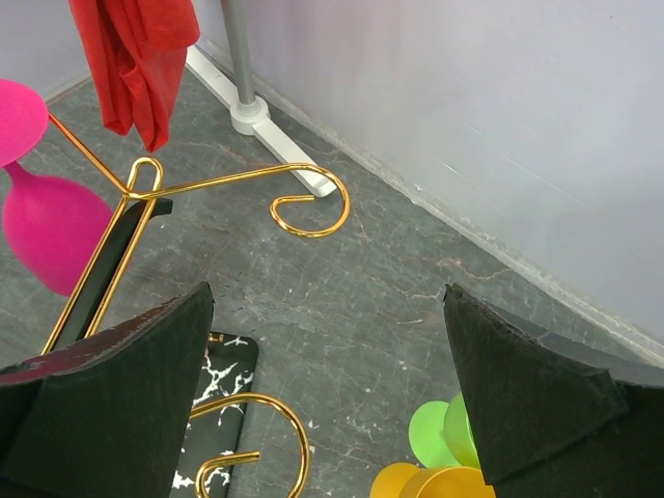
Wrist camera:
Query: Tell me the distance between the camera and the spot at 384,279. Roughly is fine. Write numbers in words.
Result: fifty-four centimetres
Query: Report the depth value at the spot at 155,89. Roughly is fine. Write numbers in words.
Result: thirty-four centimetres
Query: quick q: the spot at 281,453 under 80 centimetres from the cam?
Result: yes
Query: Determine the additional camera distance of the spot at 198,90 over the spot at 315,387. Roughly is fine. Write numbers in words.
Result: eighteen centimetres
Query: Depth of the spot at 222,153 from the viewer? Roughly is fine. Write numbers in words.
Result: sixty centimetres
